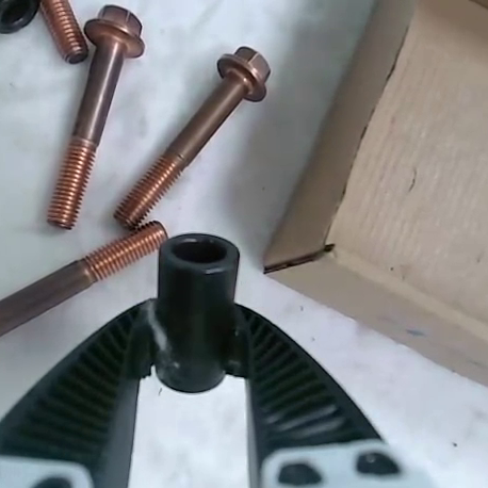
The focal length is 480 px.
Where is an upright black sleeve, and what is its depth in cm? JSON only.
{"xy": [197, 277], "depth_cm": 11.6}
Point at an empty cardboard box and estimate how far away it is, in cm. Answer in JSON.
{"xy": [444, 192], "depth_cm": 21.4}
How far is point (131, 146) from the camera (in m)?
0.19
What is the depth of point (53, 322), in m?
0.18
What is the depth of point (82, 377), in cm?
10.5
